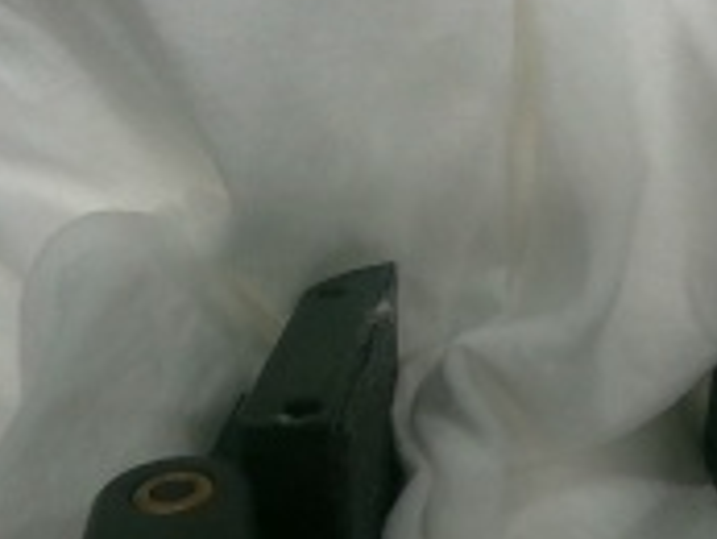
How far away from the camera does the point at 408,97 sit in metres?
0.09

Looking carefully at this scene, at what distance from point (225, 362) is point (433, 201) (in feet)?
0.10

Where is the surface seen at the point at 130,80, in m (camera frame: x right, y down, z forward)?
(-0.024, -0.020, 0.103)

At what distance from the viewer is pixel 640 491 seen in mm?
90

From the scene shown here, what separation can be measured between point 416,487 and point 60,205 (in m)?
0.06

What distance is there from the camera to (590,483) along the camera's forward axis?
9.1 centimetres

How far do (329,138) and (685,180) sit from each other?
37 mm

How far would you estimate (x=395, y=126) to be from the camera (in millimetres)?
94

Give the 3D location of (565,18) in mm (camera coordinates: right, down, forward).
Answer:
(20, -24, 86)

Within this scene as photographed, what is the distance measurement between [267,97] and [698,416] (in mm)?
58

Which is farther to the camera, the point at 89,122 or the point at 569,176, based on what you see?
the point at 89,122

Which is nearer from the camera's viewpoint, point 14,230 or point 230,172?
point 230,172

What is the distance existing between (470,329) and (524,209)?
0.048 feet

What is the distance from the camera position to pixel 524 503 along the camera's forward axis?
9.1cm

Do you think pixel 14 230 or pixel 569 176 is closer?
pixel 569 176

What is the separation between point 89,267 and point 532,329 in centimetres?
5.1

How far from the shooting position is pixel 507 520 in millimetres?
89

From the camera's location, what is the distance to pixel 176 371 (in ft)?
0.33

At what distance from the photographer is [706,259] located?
0.09 meters

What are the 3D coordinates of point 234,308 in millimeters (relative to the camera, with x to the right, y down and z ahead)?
(-14, 5, 108)

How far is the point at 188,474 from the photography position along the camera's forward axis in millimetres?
76
